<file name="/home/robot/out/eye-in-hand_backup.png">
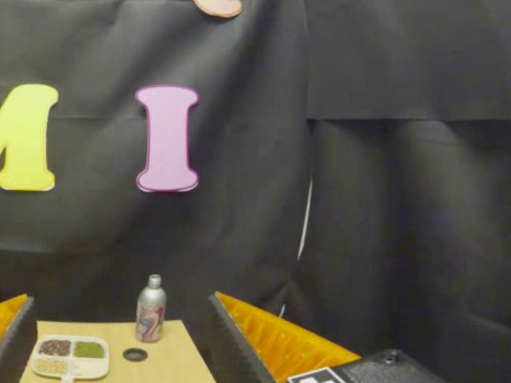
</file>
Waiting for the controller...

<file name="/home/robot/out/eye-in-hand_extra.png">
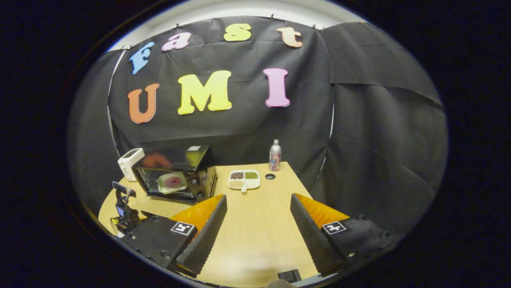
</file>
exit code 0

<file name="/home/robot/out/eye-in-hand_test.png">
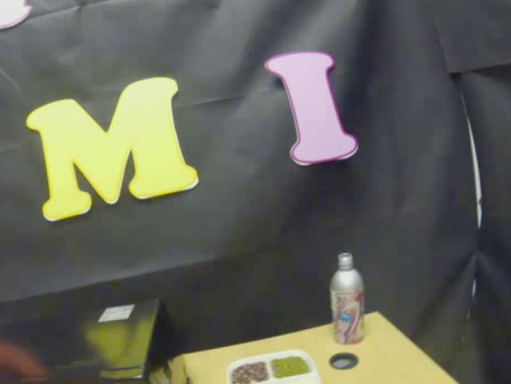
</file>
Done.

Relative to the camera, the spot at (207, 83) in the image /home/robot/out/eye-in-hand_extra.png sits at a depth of 65.5 centimetres.
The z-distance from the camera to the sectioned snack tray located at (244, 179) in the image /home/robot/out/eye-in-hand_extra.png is 60.1 centimetres.
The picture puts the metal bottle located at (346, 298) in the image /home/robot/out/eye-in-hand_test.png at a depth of 61.1 centimetres.
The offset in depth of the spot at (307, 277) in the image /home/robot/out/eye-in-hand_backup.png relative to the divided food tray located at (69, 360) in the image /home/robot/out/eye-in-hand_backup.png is 46.4 centimetres.
